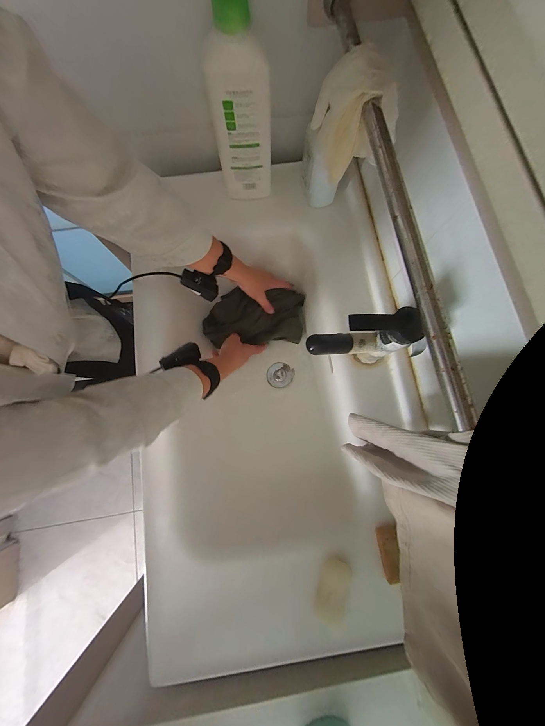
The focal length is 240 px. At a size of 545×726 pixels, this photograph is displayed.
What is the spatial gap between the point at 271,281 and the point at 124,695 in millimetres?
785

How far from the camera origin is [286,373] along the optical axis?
0.59m

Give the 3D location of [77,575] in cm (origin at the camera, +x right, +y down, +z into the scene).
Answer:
(-94.3, 102.8, 115.3)

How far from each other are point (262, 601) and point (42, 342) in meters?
0.47

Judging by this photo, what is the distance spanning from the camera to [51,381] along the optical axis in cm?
24.7

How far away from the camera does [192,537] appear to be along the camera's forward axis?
41.6 centimetres

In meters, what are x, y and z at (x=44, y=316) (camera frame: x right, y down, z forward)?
(-0.205, -0.042, 0.215)

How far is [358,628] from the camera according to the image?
0.36m

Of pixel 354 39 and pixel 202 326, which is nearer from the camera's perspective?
pixel 354 39

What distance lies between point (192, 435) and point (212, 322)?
0.25 m

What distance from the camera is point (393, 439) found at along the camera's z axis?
247mm

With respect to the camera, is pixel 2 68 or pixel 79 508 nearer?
pixel 2 68

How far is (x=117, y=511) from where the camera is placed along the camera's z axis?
1146 mm

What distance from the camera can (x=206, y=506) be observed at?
0.45 metres

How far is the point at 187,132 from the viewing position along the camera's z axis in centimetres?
47.4

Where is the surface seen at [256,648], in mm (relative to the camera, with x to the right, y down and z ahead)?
(-24, 431, 360)

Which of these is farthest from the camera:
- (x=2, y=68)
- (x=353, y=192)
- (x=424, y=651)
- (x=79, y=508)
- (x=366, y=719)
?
(x=79, y=508)

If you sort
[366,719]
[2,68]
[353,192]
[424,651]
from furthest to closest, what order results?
[353,192] > [366,719] > [424,651] > [2,68]

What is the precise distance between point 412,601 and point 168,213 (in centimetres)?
54.6

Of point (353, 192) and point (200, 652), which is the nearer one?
point (200, 652)

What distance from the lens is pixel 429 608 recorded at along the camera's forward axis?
227 millimetres

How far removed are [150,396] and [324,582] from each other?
39.0 cm

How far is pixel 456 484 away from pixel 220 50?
550 millimetres
